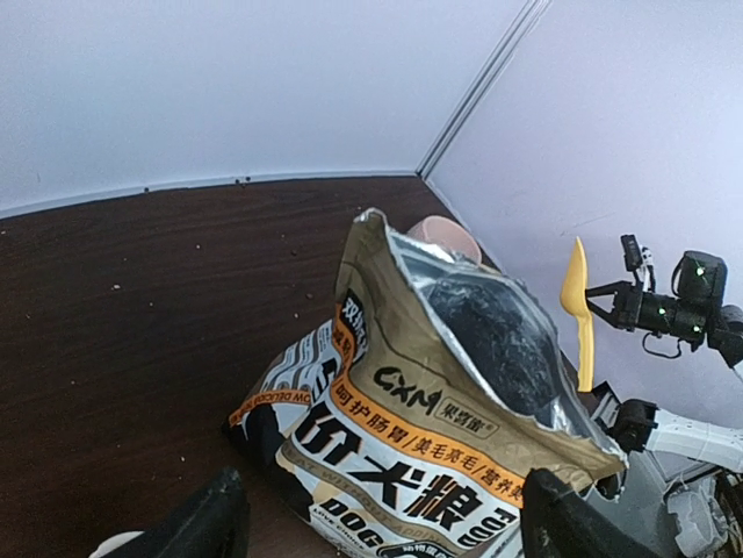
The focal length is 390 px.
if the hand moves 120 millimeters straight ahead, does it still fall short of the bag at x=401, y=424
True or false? false
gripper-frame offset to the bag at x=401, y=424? right by 8 millimeters; down by 61 millimeters; forward by 91 millimeters
